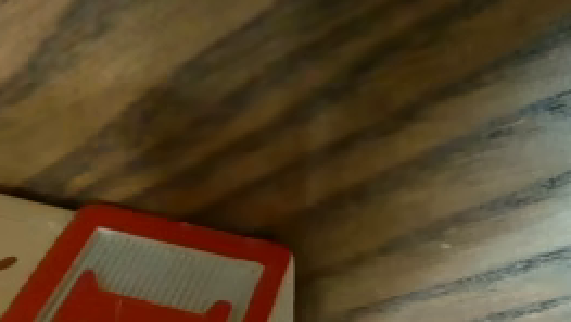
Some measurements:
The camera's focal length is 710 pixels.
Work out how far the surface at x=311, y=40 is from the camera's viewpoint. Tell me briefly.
The depth of the surface at x=311, y=40 is 7.2 centimeters.
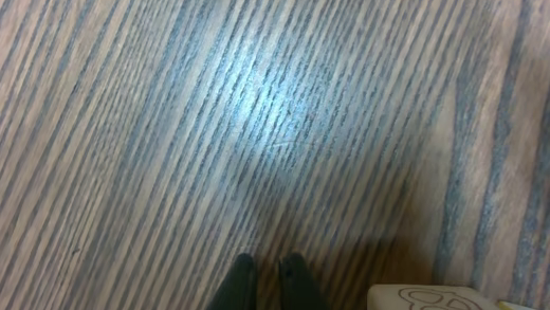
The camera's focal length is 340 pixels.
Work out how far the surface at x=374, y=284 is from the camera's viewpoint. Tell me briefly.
The depth of the surface at x=374, y=284 is 10.3 centimeters.
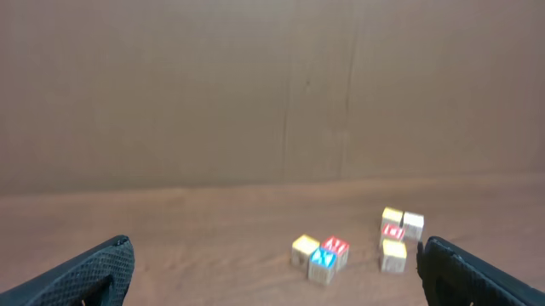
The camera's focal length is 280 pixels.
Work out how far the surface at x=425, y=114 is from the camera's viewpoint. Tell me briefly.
The depth of the surface at x=425, y=114 is 68.7 centimeters.
